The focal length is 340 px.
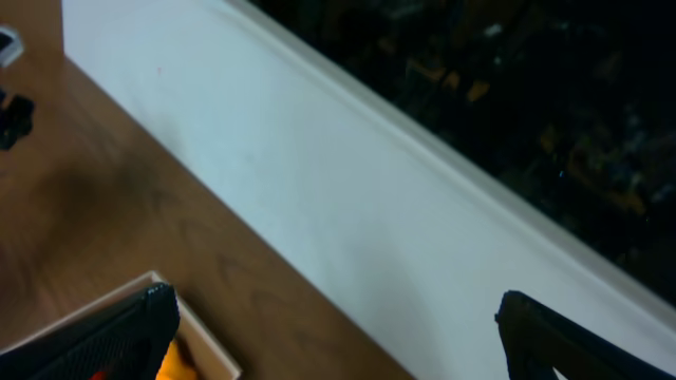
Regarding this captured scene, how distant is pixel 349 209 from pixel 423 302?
0.202 m

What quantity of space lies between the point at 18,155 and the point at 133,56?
28.7 centimetres

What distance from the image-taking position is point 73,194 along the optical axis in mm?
612

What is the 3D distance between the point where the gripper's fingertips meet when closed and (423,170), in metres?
0.420

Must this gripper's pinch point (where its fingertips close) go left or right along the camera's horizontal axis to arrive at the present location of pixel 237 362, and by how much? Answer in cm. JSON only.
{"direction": "left", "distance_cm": 15.3}

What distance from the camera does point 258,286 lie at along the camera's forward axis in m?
0.642

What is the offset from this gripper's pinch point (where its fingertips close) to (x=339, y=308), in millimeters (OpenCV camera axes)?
(10, 205, 590)

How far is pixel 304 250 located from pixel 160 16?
0.523 m

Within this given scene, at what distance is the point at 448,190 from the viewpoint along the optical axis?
48.3cm

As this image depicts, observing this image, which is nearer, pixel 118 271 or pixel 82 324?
pixel 82 324

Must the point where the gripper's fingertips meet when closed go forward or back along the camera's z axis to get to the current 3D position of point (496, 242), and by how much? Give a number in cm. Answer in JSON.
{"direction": "forward", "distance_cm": 38.2}

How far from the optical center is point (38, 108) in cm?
71.4

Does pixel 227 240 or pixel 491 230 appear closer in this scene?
pixel 491 230

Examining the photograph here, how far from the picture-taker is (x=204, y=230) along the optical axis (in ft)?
2.226

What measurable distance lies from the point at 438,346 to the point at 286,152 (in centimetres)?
43.5

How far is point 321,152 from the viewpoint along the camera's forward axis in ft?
1.856

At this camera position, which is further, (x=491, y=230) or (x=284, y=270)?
(x=284, y=270)

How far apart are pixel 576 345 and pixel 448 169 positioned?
42.9 centimetres

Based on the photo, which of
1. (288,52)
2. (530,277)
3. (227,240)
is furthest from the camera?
(227,240)

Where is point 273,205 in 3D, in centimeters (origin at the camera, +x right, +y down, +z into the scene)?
(-12.2, 3.3, 67.5)

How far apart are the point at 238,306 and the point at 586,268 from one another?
531mm

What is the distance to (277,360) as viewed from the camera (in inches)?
22.16

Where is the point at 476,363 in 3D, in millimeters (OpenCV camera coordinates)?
(240, 296, 574)

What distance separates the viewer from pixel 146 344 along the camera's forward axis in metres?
0.084

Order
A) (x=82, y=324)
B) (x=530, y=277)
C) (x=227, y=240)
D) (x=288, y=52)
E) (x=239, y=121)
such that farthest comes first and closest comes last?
(x=227, y=240) → (x=239, y=121) → (x=288, y=52) → (x=530, y=277) → (x=82, y=324)

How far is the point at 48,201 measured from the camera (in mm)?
584

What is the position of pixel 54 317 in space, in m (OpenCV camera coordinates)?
(-0.391, 0.179, 0.473)
